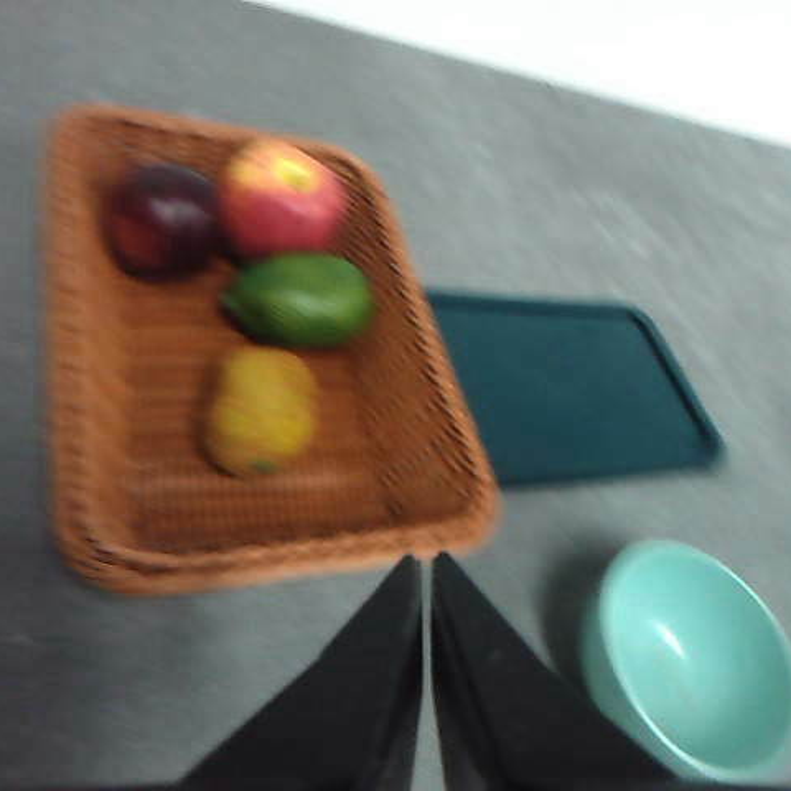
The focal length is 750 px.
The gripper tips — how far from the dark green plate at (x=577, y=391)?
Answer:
approximately 17.2 in
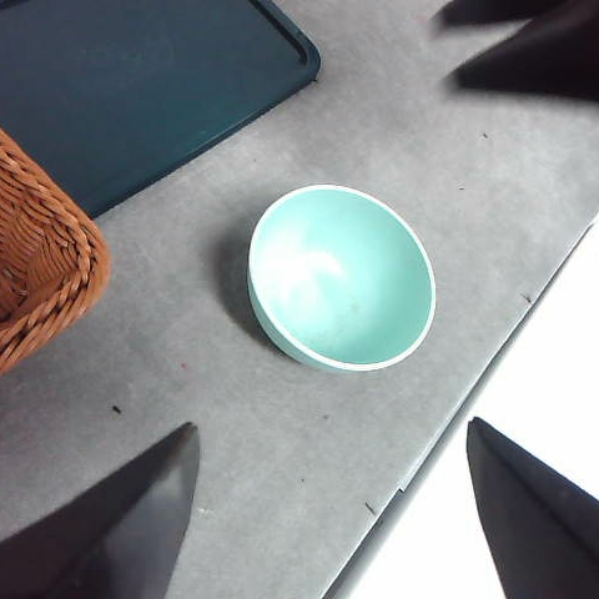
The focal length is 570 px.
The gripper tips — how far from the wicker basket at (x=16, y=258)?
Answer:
approximately 9.8 in
